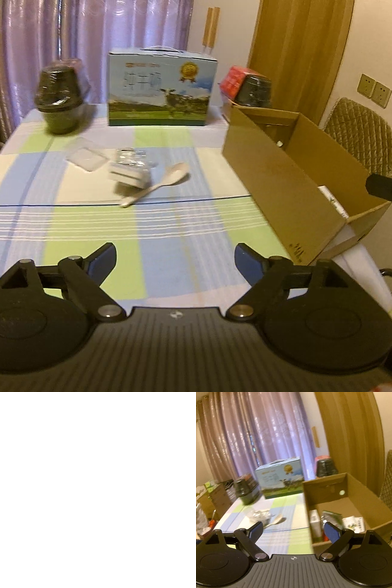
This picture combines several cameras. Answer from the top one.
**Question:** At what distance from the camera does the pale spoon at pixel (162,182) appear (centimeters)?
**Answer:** 42.2 cm

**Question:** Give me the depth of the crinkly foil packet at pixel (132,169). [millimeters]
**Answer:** 353 mm

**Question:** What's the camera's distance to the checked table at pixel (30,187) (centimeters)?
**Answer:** 34.7 cm

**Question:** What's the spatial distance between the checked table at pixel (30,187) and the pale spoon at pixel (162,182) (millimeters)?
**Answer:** 264 mm

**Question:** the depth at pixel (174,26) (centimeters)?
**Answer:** 110.7 cm

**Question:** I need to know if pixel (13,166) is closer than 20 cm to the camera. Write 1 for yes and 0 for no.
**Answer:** 0

